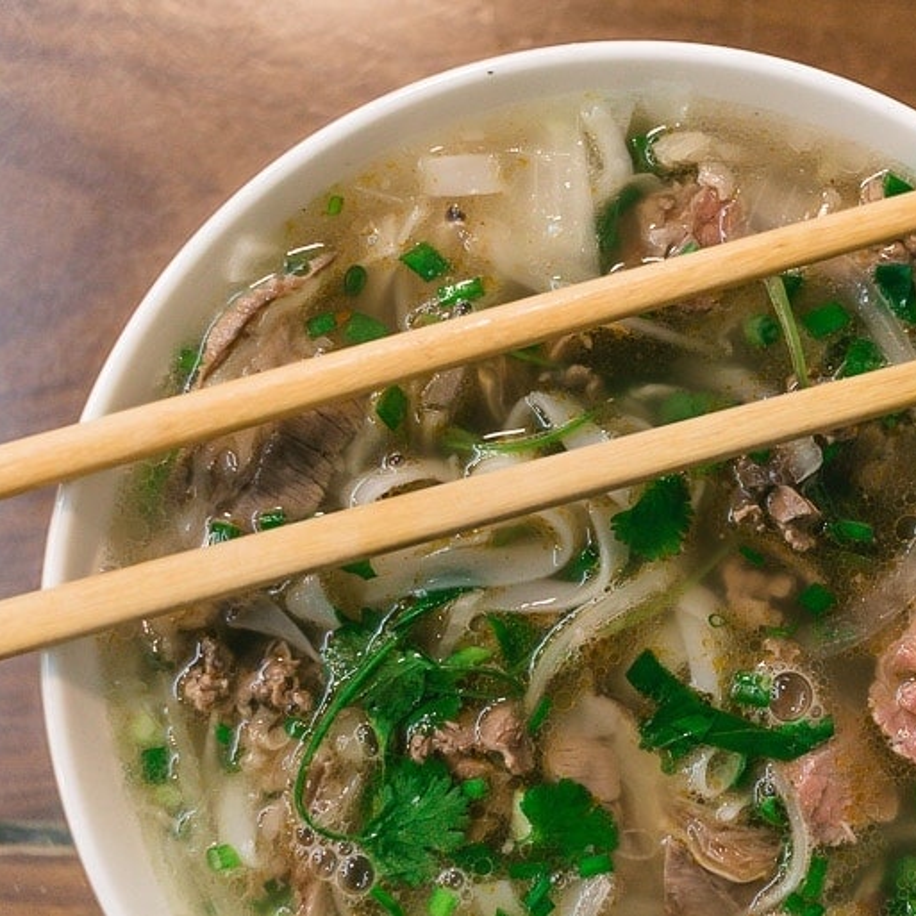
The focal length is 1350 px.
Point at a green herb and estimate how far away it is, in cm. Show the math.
Location: (711, 722)
Edge pixels: (629, 682), (815, 747)
Apparent span = sqrt((815 - 629)^2 + (747 - 682)^2) = 197 px
Real span ≈ 3.2 cm
Distance from the camera = focal length * real span / apparent span = 1350 * 3.2 / 197 = 21.9 cm
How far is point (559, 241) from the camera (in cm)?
22.2
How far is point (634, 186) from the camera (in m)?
0.223
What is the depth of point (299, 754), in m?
0.217
